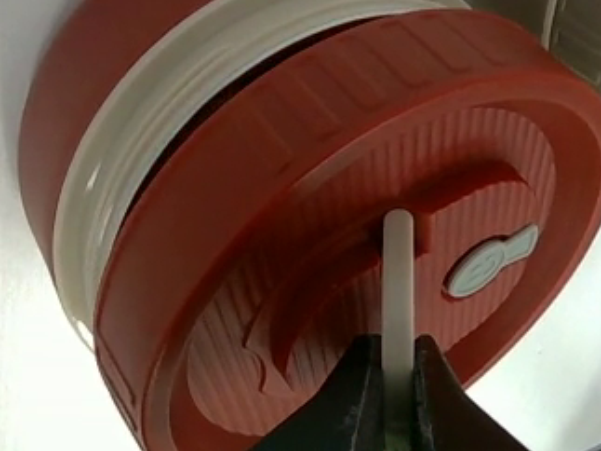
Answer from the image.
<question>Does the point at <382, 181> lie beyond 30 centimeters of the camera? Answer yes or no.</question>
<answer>No.</answer>
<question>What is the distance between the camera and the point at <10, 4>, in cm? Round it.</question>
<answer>15</answer>
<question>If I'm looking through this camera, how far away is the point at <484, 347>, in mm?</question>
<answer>179</answer>
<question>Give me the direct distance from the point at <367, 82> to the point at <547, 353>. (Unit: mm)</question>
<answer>334</answer>
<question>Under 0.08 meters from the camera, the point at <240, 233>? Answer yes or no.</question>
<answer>No.</answer>
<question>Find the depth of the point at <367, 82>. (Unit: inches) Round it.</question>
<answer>4</answer>
